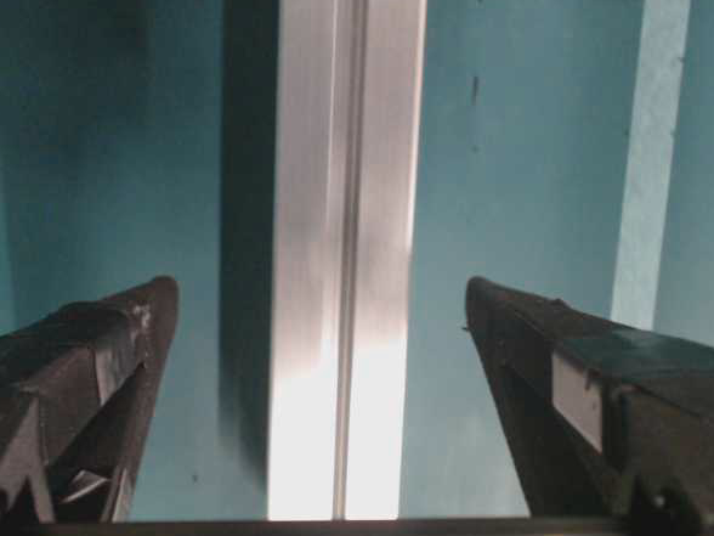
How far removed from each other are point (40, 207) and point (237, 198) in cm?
5.2

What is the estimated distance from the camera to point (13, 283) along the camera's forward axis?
20.3 cm

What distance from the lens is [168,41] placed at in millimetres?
189

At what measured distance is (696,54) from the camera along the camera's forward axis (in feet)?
0.64

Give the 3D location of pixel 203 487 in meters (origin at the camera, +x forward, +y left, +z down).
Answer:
(0.214, 0.043, 0.061)

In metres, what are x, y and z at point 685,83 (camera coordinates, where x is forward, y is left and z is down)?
(0.195, -0.083, -0.047)

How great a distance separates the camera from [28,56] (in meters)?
0.19

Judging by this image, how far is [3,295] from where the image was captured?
203 millimetres

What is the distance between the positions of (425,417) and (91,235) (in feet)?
0.33

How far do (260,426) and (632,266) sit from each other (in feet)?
0.35

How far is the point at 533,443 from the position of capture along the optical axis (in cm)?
13.0

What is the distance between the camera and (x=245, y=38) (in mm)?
189

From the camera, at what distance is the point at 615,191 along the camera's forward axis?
0.20m

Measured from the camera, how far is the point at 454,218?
203mm

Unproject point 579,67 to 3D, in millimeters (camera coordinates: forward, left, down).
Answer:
(196, -56, -51)

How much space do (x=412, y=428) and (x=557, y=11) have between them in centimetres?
11.5

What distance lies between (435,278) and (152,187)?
77 mm

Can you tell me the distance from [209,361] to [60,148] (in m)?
0.07
